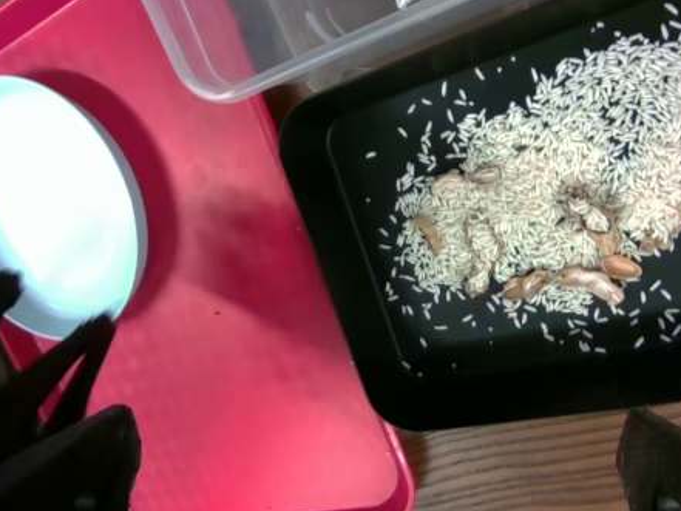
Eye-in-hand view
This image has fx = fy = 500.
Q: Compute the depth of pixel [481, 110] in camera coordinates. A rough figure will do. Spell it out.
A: ten inches
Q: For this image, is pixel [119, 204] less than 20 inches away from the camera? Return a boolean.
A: true
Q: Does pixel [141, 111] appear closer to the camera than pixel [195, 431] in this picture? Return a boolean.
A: true
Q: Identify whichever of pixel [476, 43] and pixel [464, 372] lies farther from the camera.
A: pixel [464, 372]
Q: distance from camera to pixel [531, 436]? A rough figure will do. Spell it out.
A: eleven inches
